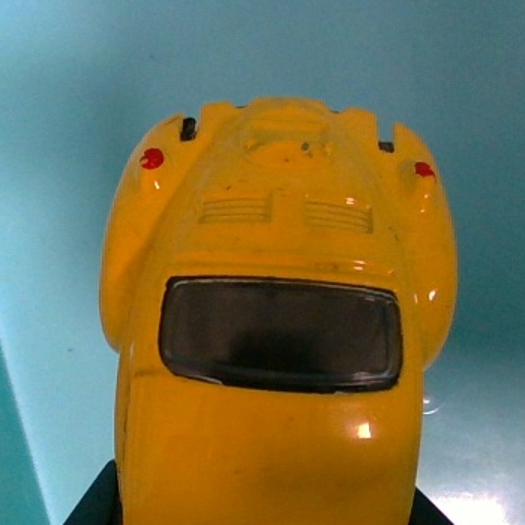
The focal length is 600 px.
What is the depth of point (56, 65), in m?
0.149
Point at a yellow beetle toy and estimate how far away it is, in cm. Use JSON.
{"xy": [279, 404], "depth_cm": 6.7}
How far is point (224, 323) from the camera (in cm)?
6.8
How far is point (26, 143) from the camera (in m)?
0.156
